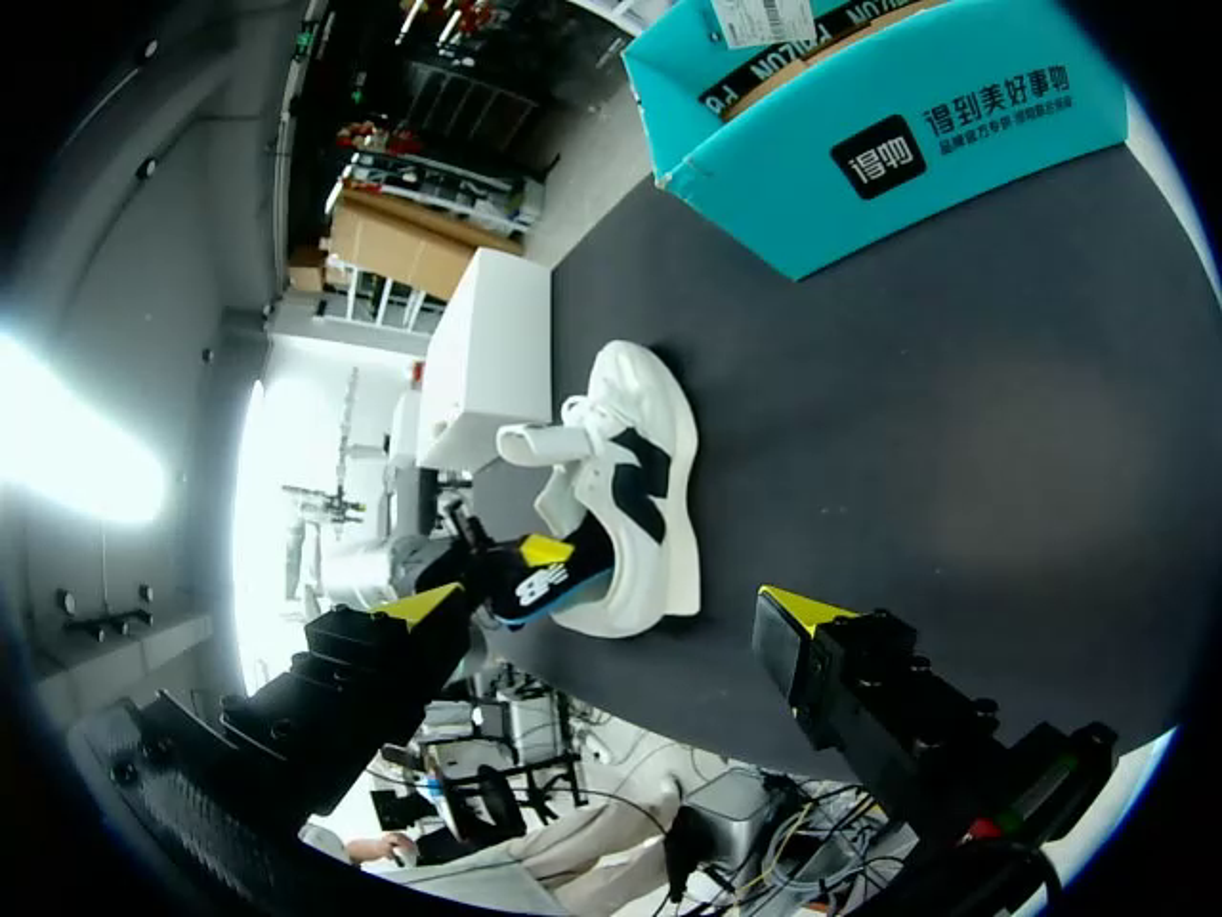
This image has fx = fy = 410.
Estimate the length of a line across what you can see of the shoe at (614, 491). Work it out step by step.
Real size ≈ 21.1 cm
Opposite edges: (584, 395), (656, 621)
Apparent size = sqrt((656 - 584)^2 + (621 - 395)^2) = 237 px
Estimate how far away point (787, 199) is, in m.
0.207
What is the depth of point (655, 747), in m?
1.299
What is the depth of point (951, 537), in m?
0.182
